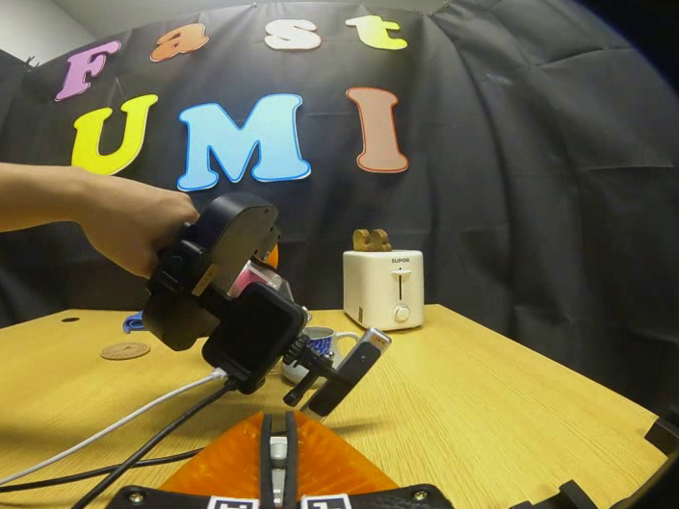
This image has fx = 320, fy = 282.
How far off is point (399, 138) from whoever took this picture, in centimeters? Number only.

74.8

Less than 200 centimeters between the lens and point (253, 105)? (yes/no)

Yes

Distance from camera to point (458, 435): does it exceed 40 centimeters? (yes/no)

No

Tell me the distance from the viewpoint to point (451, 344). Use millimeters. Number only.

442

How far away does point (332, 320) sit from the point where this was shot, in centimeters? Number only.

63.4

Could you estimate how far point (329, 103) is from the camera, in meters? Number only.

0.732

